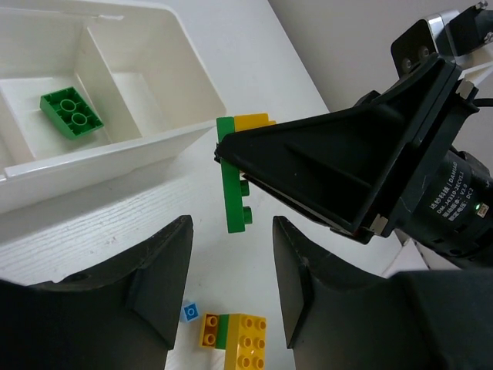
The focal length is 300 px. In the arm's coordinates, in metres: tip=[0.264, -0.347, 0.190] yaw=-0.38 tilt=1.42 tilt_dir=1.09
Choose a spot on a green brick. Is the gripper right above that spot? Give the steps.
Green brick: pixel (65, 108)
Where the gripper would land: (129, 283)
Error right in the image ≈ -0.095 m
Error up in the image ≈ 0.149 m
Image right, in the arm's axes = (cos(yaw), sin(yaw)) = (cos(-0.38), sin(-0.38)) = (0.929, -0.371)
Image up, in the arm's axes = (-sin(yaw), cos(yaw)) = (0.371, 0.929)
Move = error right × image right + error up × image up = -0.095 × (0.929, -0.371) + 0.149 × (0.371, 0.929) = (-0.033, 0.174) m
New position = tip + move = (0.264, -0.347) + (-0.033, 0.174) = (0.231, -0.173) m
Distance to move = √((-0.033)² + 0.174²) = 0.177 m
Lined up (within 0.02 m)? 0.177 ≥ 0.02, so no
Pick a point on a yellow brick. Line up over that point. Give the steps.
Yellow brick: pixel (245, 343)
Where the gripper would land: (129, 283)
Error right in the image ≈ 0.097 m
Error up in the image ≈ -0.051 m
Image right, in the arm's axes = (cos(yaw), sin(yaw)) = (cos(-0.38), sin(-0.38)) = (0.929, -0.371)
Image up, in the arm's axes = (-sin(yaw), cos(yaw)) = (0.371, 0.929)
Move = error right × image right + error up × image up = 0.097 × (0.929, -0.371) + (-0.051) × (0.371, 0.929) = (0.071, -0.083) m
New position = tip + move = (0.264, -0.347) + (0.071, -0.083) = (0.335, -0.430) m
Distance to move = √(0.071² + (-0.083)²) = 0.109 m
Already lined up (within 0.02 m)? 0.109 ≥ 0.02, so no
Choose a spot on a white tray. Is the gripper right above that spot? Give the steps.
White tray: pixel (127, 55)
Where the gripper would land: (129, 283)
Error right in the image ≈ -0.057 m
Error up in the image ≈ 0.240 m
Image right, in the arm's axes = (cos(yaw), sin(yaw)) = (cos(-0.38), sin(-0.38)) = (0.929, -0.371)
Image up, in the arm's axes = (-sin(yaw), cos(yaw)) = (0.371, 0.929)
Move = error right × image right + error up × image up = -0.057 × (0.929, -0.371) + 0.240 × (0.371, 0.929) = (0.036, 0.244) m
New position = tip + move = (0.264, -0.347) + (0.036, 0.244) = (0.300, -0.103) m
Distance to move = √(0.036² + 0.244²) = 0.247 m
Lined up (within 0.02 m)? 0.247 ≥ 0.02, so no
